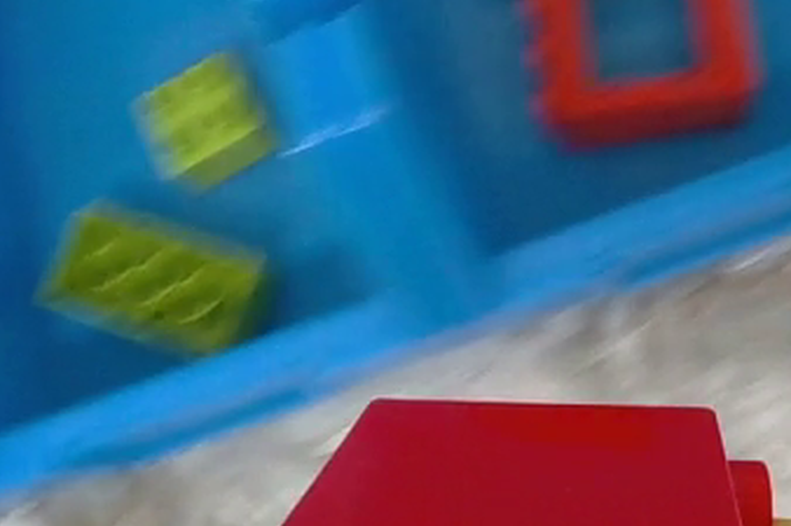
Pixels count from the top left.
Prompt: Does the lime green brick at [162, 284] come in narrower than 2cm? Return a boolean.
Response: false

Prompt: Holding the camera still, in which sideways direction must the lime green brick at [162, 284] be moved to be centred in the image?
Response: right

